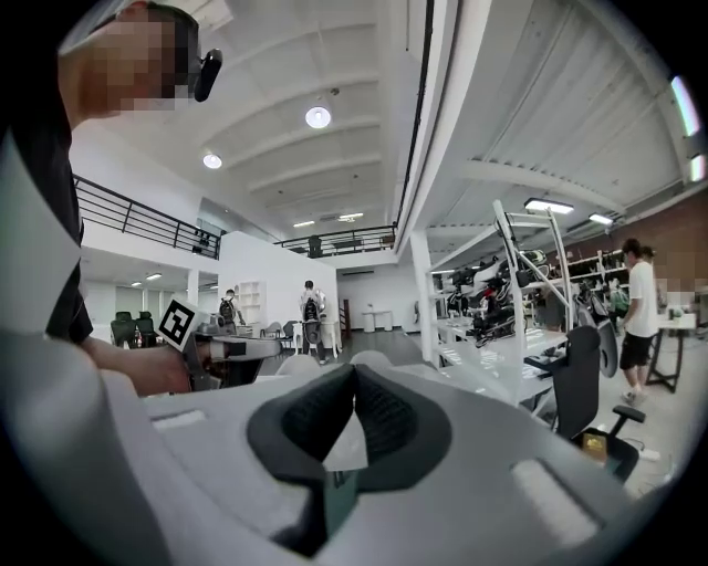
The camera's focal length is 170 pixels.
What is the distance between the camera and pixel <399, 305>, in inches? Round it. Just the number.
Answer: 228
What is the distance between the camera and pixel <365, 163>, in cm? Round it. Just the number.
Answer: 546
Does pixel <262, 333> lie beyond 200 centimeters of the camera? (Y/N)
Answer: Y
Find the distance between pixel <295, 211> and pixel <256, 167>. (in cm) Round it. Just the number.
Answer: 317
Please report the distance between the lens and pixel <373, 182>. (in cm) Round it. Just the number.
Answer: 656
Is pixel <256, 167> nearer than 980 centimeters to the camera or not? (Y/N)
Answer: Y
